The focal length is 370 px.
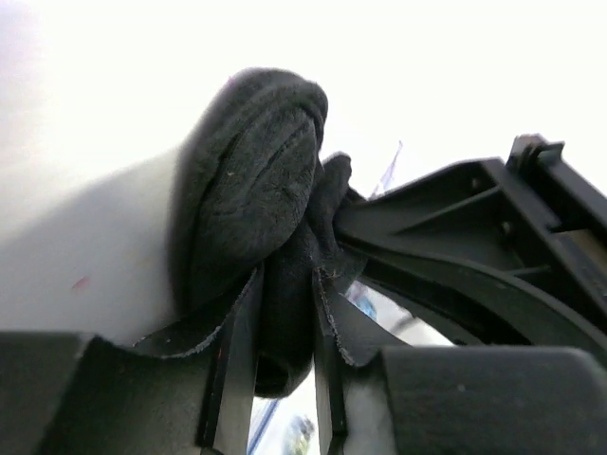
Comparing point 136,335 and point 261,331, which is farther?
point 261,331

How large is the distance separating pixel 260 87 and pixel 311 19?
50 millimetres

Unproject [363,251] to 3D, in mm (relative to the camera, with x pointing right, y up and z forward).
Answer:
(27, -9, 161)

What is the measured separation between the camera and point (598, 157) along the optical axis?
0.54m

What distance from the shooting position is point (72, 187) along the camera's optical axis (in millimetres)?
62

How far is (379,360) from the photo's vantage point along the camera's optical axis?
0.04m

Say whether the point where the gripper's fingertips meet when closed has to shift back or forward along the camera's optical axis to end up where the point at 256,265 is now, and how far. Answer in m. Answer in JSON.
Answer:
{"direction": "back", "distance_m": 0.023}

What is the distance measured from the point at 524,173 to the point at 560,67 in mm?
482

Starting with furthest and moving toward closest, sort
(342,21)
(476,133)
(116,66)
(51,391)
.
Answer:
(476,133)
(342,21)
(116,66)
(51,391)

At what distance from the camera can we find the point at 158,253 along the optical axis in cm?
9.1

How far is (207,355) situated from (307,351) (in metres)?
0.07

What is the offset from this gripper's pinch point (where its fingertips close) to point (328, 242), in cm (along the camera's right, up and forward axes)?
(1.7, 1.3, 0.5)

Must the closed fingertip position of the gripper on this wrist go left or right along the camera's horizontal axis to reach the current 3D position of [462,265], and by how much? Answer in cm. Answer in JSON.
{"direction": "right", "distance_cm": 6.3}

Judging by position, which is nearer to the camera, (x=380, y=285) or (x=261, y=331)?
(x=261, y=331)

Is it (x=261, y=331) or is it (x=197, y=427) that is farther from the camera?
(x=261, y=331)

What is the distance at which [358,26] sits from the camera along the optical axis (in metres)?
0.18

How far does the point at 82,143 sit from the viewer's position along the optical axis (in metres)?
0.06

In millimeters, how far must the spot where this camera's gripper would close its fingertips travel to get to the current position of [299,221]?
27

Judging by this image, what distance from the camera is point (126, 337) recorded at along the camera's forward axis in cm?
9.0

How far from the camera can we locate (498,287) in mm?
124

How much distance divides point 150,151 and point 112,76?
0.058 ft

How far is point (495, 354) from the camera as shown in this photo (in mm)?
32

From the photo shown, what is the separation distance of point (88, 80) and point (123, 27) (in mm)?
11

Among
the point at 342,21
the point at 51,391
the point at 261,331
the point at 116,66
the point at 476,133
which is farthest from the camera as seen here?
the point at 476,133

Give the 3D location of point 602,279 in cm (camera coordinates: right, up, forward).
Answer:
(9.2, -1.5, 11.2)

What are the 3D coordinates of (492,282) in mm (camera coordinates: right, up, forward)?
(65, -18, 125)
